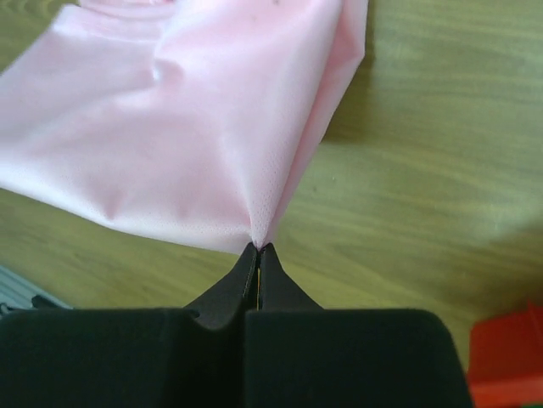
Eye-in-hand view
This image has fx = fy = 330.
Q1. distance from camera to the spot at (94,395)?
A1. approximately 0.029 meters

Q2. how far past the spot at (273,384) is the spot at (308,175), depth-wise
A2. approximately 0.223 meters

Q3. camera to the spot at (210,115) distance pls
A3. approximately 0.201 meters

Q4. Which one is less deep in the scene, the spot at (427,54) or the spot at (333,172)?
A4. the spot at (427,54)

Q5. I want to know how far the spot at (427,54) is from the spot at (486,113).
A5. approximately 0.048 meters

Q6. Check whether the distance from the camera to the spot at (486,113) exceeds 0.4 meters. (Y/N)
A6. N

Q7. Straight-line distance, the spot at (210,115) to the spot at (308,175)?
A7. approximately 0.088 meters

